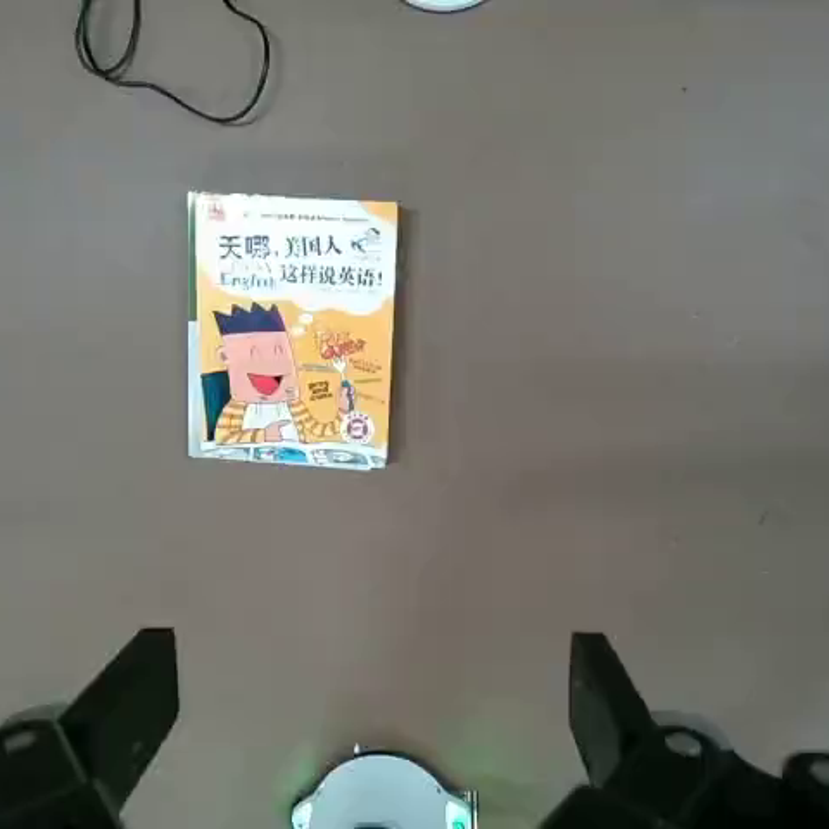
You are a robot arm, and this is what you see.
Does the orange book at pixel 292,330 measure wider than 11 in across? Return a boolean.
false

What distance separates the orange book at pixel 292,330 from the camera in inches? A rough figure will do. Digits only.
24

